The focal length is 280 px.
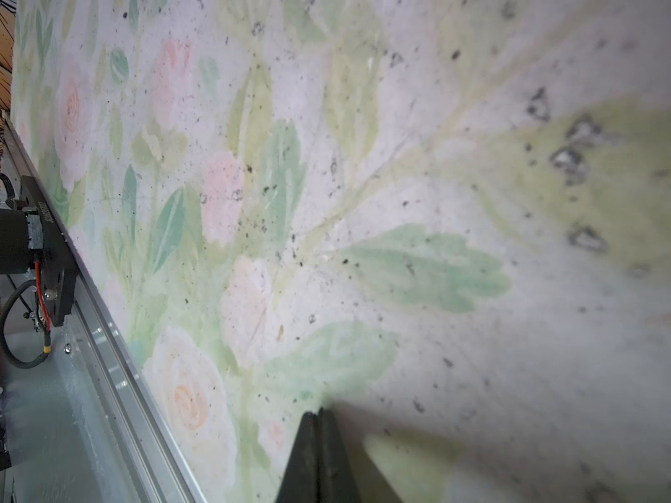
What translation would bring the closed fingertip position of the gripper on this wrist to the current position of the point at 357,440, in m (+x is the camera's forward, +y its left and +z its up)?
(-0.002, -0.014, -0.002)

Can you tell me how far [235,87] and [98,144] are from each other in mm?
163

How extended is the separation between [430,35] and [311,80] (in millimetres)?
40

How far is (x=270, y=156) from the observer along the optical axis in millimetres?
111

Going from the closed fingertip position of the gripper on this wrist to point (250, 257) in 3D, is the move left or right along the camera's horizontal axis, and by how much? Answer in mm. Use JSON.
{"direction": "left", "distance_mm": 29}

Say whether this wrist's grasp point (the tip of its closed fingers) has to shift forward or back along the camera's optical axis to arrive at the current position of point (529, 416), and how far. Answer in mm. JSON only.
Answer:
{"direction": "back", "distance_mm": 25}

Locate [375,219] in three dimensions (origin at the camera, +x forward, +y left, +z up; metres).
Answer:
(0.087, -0.012, 0.009)

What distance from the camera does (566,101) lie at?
65 millimetres

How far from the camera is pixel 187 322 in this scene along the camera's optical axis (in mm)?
142

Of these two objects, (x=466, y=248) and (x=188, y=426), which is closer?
(x=466, y=248)

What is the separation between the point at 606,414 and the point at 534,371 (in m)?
0.013

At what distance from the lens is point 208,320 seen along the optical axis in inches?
5.22

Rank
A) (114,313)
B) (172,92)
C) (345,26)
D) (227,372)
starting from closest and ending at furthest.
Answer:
(345,26), (227,372), (172,92), (114,313)

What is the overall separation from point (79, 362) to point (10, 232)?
5.35 inches

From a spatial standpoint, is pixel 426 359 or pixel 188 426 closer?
pixel 426 359

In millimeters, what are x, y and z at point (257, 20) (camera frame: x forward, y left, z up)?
(115, 32, 86)

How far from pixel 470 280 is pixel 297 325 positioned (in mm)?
59

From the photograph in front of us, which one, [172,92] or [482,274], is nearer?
[482,274]

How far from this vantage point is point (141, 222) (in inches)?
6.70

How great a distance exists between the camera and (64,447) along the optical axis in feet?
0.853

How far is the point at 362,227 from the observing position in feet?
0.294

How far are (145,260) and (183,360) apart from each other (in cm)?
6.5

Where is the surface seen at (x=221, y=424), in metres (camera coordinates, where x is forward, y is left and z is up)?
(0.127, 0.054, -0.077)

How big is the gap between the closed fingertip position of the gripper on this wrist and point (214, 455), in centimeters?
7.5

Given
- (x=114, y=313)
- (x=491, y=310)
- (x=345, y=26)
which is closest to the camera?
(x=491, y=310)

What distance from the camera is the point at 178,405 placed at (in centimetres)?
14.7

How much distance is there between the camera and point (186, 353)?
5.63 inches
